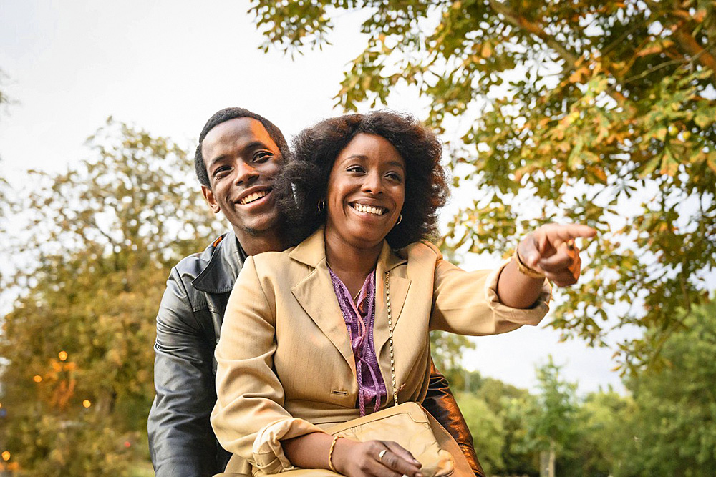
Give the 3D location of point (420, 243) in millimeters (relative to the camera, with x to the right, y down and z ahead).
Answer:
(166, 13, 2090)

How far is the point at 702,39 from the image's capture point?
262 inches

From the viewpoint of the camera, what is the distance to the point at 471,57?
18.7 feet

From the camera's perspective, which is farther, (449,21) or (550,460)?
(550,460)

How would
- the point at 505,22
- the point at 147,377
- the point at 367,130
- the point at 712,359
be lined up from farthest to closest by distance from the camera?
1. the point at 712,359
2. the point at 147,377
3. the point at 505,22
4. the point at 367,130

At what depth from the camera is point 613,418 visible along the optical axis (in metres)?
25.7

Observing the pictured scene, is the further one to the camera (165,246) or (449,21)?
(165,246)

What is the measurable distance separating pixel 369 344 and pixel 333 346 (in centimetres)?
9

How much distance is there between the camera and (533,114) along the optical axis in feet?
19.6

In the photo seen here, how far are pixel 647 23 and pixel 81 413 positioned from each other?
1283 centimetres

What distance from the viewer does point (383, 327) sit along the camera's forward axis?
184 centimetres

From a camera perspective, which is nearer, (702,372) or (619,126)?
(619,126)

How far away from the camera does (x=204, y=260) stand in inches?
96.0

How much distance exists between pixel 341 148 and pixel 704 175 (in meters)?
4.44

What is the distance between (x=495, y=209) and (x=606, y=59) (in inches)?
48.5

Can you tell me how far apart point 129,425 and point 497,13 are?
497 inches

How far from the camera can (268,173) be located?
2.34 m

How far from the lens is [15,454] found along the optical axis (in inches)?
586

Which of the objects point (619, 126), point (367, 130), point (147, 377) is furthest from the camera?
point (147, 377)

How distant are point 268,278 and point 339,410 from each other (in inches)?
13.7

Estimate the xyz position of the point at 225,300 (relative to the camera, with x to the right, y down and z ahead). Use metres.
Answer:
(-0.39, 0.18, 2.31)

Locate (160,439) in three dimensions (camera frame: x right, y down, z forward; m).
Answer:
(-0.56, 0.57, 2.25)

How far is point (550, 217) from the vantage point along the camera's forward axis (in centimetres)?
570
